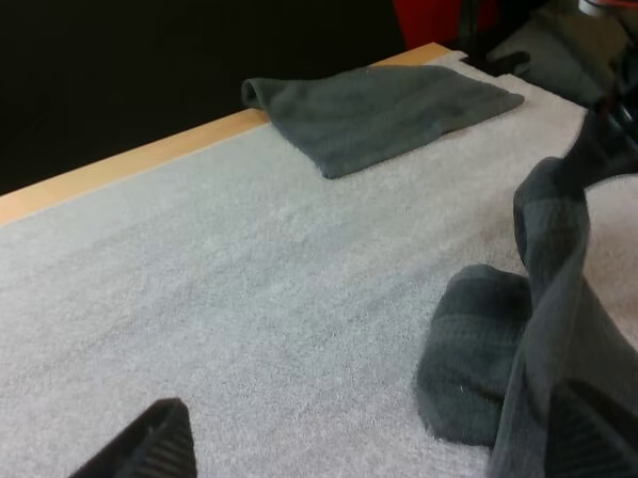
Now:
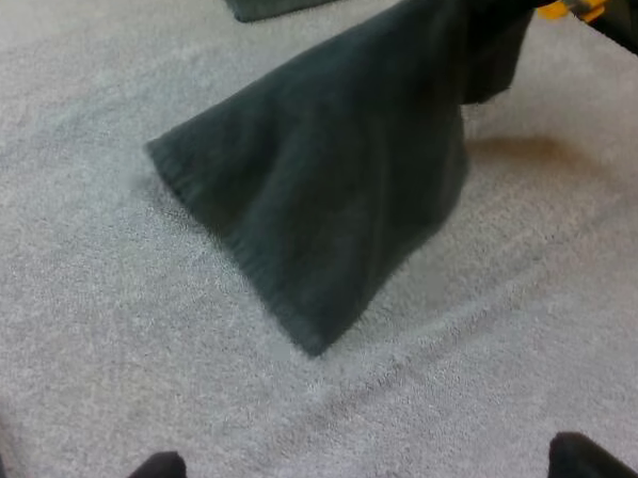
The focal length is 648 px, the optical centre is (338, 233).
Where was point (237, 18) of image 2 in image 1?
[325, 176]
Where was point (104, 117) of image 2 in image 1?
[214, 280]
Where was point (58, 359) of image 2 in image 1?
out of view
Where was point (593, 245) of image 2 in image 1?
out of view
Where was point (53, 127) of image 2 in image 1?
[171, 293]
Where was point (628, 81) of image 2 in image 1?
out of view
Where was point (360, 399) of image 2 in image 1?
out of view
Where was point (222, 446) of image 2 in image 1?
out of view
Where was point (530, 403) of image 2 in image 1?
out of view
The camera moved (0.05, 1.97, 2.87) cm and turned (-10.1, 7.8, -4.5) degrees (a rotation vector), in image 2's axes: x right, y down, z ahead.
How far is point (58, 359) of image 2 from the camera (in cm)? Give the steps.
Match in image 1: out of view, so can't triangulate
Estimated depth ≈ 35.8 cm
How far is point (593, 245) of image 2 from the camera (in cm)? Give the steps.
Match in image 1: out of view, so can't triangulate
Estimated depth ≈ 45.6 cm
